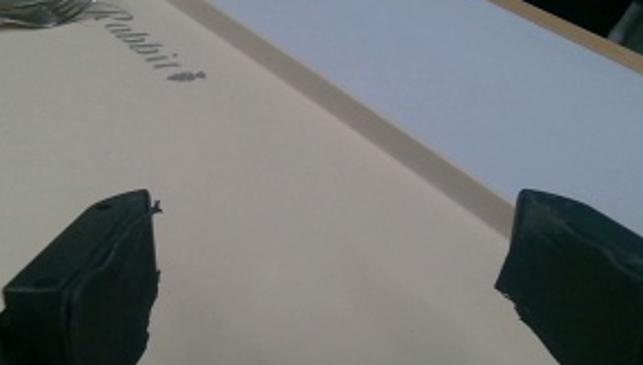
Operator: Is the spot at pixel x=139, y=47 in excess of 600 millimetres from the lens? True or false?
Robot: false
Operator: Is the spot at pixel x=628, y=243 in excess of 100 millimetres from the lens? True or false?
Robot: false
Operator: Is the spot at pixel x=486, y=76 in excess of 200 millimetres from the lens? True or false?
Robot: true
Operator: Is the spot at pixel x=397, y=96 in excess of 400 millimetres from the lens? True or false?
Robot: false
